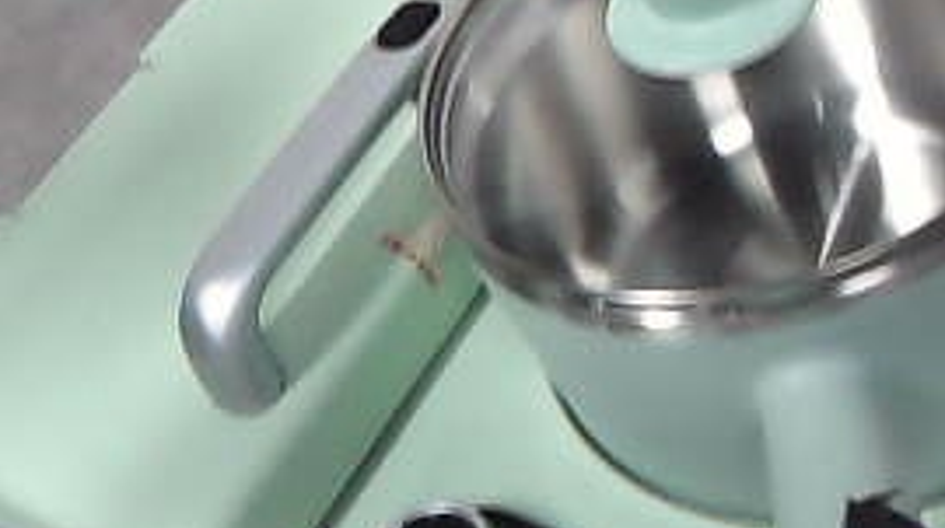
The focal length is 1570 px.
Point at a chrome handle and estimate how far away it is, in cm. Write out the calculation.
Pixel: (218, 316)
Endpoints: (208, 393), (364, 46)
Size in the image = √((364 − 208)² + (393 − 46)²) = 380 px
Real size ≈ 11.0 cm
Depth = focal length × real size / size in the image = 1570 × 11.0 / 380 = 45.4 cm
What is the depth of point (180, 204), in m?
0.51
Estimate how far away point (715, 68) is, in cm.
34.6
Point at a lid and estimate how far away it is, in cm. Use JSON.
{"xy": [778, 64], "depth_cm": 37.1}
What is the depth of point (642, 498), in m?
0.41
